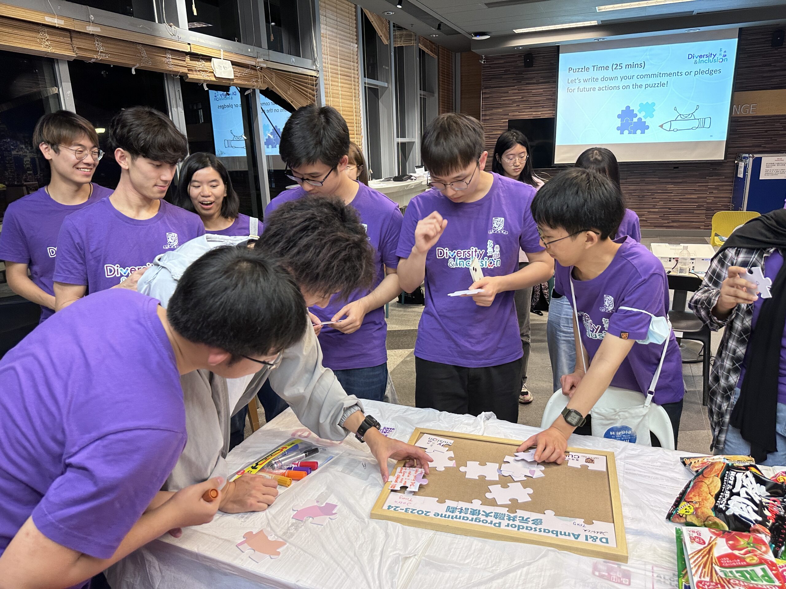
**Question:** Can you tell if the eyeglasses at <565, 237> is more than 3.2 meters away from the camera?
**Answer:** No.

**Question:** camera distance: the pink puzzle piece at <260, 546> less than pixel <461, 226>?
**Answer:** Yes.

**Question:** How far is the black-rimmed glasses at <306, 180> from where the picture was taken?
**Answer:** 1.96 meters.

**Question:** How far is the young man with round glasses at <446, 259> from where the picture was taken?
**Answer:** 1.99 meters.

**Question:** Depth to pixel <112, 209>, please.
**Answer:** 2.03 meters.

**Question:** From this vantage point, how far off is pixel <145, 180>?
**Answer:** 2.02 meters.

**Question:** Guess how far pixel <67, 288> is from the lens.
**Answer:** 1.99 meters.

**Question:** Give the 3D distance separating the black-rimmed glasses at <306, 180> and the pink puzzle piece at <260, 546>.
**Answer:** 1.07 meters.

